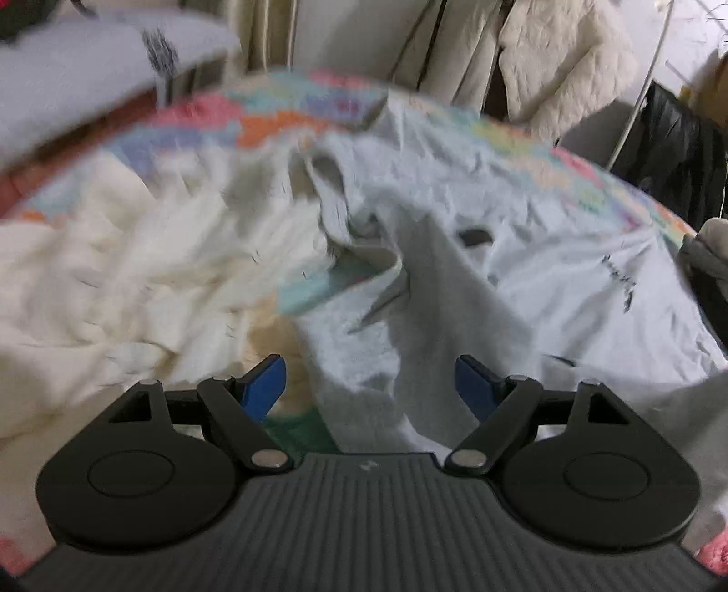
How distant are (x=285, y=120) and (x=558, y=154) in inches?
23.52

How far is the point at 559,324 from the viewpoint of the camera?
0.810 ft

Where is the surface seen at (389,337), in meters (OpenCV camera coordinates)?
(0.012, 0.030, 0.181)

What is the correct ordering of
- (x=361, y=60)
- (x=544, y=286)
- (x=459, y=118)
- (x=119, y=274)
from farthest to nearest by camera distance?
(x=361, y=60) > (x=459, y=118) > (x=544, y=286) > (x=119, y=274)

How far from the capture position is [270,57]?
833mm

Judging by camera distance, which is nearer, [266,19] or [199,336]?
[199,336]

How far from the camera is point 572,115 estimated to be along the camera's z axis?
30.06 inches

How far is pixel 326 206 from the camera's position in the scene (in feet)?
0.74

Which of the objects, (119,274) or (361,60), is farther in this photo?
(361,60)

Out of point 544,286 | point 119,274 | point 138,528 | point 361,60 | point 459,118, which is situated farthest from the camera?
point 361,60

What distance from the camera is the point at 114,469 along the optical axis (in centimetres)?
4.6

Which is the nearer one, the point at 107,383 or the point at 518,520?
the point at 518,520

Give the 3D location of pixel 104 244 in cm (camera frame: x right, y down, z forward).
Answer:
(-14.1, -2.0, 14.0)

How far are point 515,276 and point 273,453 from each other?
26.4 centimetres

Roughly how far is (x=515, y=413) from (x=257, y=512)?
63mm

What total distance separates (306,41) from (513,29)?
2.680 feet

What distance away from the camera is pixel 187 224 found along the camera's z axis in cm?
17.9

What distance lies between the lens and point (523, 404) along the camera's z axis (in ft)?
0.26

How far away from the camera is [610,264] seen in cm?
34.1

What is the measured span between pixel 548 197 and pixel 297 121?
14.48 inches

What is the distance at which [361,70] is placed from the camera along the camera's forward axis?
116.4cm

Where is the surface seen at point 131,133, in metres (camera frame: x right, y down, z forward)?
(-0.286, -0.181, 0.307)

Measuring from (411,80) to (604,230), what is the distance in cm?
86.9
